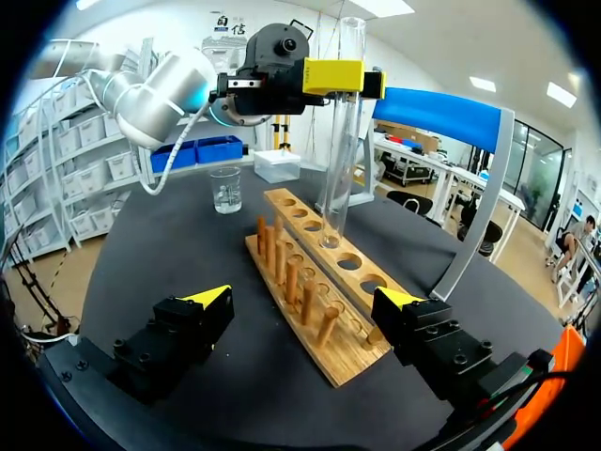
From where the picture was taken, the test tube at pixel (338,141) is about thirteen centimetres away.
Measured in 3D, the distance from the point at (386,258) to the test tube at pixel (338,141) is twenty-three centimetres.
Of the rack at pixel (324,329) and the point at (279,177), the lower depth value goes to the rack at pixel (324,329).
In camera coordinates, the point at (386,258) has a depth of twenty-nine centimetres.
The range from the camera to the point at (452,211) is two hundred forty-three centimetres.
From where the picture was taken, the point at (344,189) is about fifteen centimetres away.
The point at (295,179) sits fifty-seven centimetres from the camera.
